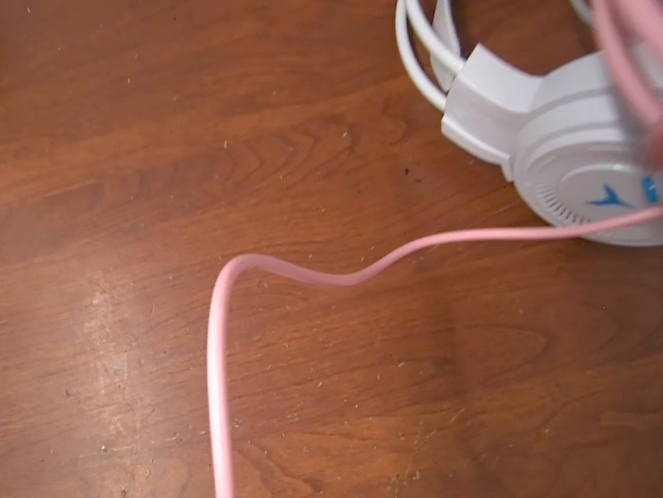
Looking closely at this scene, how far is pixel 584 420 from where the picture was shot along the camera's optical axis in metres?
0.26

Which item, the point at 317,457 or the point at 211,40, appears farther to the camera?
the point at 211,40

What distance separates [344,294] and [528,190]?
103 mm

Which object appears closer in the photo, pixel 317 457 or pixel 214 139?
pixel 317 457

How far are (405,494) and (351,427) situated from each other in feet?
0.14

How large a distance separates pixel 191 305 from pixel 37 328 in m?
0.10

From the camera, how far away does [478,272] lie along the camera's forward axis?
0.890ft

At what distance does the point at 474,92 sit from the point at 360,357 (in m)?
0.14

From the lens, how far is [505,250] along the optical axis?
0.28 m

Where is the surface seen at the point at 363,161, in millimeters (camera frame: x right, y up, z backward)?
(16, 50, -280)

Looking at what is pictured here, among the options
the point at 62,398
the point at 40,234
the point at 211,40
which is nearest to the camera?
the point at 62,398

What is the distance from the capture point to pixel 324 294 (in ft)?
0.85

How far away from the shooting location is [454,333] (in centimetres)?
26.2

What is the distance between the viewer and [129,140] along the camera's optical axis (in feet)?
0.88

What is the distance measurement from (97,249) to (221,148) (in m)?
0.10

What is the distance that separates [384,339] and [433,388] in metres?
0.04

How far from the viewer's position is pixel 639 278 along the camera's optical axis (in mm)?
280

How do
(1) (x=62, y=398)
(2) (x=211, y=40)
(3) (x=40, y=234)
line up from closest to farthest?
(1) (x=62, y=398)
(3) (x=40, y=234)
(2) (x=211, y=40)

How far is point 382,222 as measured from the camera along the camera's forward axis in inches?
10.72

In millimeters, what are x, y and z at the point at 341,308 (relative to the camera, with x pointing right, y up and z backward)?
(3, -33, -258)

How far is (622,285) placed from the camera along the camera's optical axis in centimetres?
27.8

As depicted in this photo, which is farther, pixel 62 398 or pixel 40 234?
pixel 40 234

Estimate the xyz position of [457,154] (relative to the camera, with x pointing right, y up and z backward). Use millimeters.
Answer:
(70, 52, -287)
